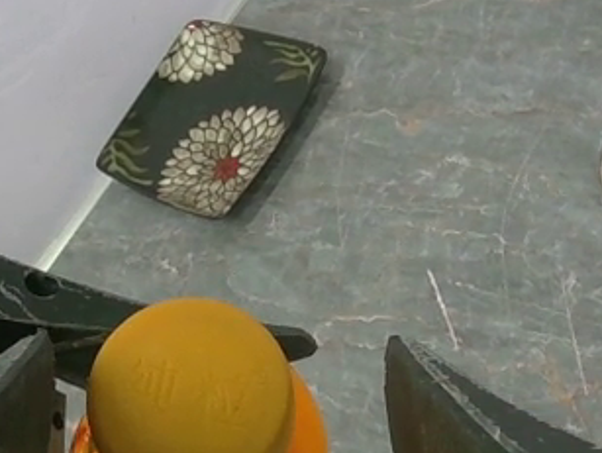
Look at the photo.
How far are pixel (63, 65) and pixel (306, 452) from each other? Answer in mm. Tell me briefly. Answer: Looks like 671 mm.
how much farther is pixel (273, 87) compared to pixel (306, 452)
Answer in mm. Tell me briefly. Answer: Close to 548 mm.
Please report the distance between the lens and pixel (483, 440). Answer in mm. Tell me briefly. Answer: 95 mm.
